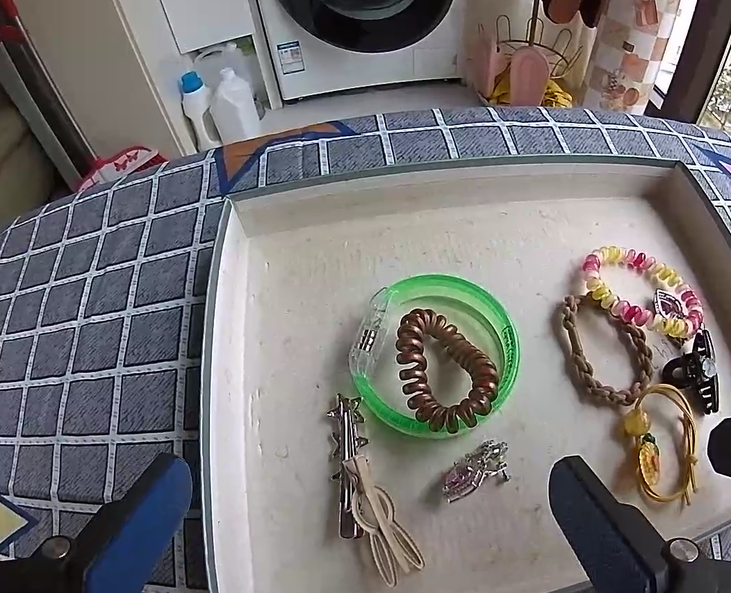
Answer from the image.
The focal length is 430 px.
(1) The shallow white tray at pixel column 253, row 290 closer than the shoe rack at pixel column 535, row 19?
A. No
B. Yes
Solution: B
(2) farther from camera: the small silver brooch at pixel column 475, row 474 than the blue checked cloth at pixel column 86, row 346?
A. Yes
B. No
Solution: B
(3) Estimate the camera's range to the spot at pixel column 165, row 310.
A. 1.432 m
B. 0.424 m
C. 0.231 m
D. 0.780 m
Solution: C
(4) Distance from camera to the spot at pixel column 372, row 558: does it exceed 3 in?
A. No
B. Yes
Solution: B
